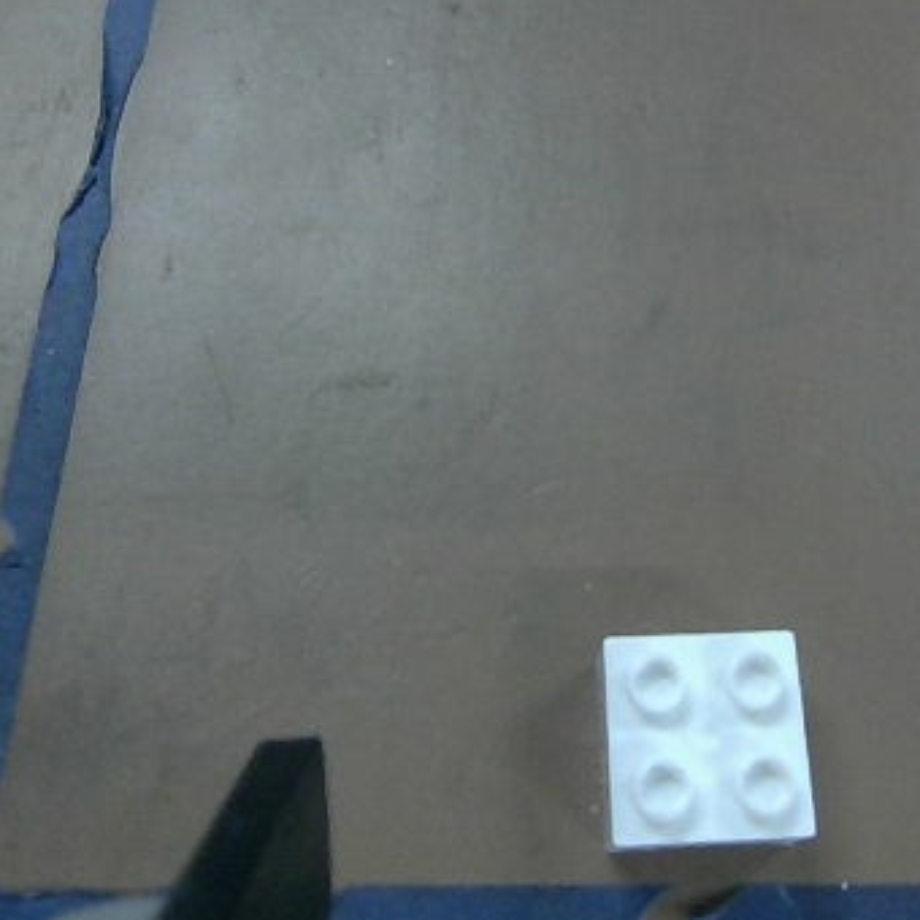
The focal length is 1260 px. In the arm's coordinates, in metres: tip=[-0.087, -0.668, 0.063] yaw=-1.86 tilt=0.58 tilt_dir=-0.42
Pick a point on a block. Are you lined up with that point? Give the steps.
Block: at (702, 710)
Going straight down, the gripper lands at: (668, 796)
Offset right in the image: about 0.006 m
Offset up in the image: about 0.013 m
Image right, in the arm's axes = (cos(yaw), sin(yaw)) = (cos(-1.86), sin(-1.86)) = (-0.285, -0.958)
Image up, in the arm's axes = (-sin(yaw), cos(yaw)) = (0.958, -0.285)
Move = offset right * image right + offset up * image up = 0.006 * (-0.285, -0.958) + 0.013 * (0.958, -0.285) = (0.011, -0.009) m
New position = tip + move = (-0.087, -0.668) + (0.011, -0.009) = (-0.076, -0.677) m
Distance to move = sqrt(0.011^2 + (-0.009)^2) = 0.014 m
Lined up (within 0.02 m)? 0.014 < 0.02, so yes
